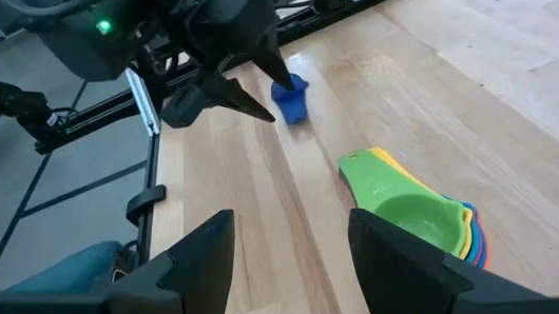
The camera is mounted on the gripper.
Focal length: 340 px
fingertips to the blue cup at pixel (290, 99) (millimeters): 400
